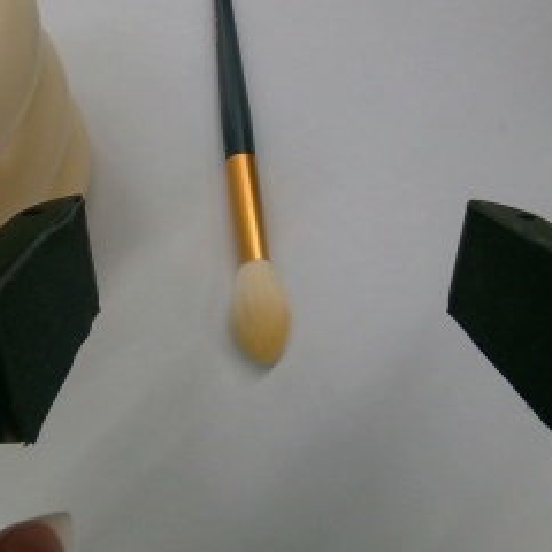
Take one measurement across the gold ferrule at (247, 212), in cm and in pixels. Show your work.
Actual span ≈ 4.4 cm
Edges: (240, 154), (253, 259)
Apparent span = √((253 - 240)² + (259 - 154)²) = 106 px
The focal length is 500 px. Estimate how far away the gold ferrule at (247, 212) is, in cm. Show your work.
Depth = focal length · actual span / apparent span = 500 · 4.4 / 106 = 20.8 cm
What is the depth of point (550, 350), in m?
0.082
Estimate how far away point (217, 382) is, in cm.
19.1
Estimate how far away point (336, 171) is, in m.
0.218
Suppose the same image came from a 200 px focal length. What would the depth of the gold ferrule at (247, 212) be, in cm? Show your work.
Depth = focal length · actual span / apparent span = 200 · 4.4 / 106 = 8.3 cm
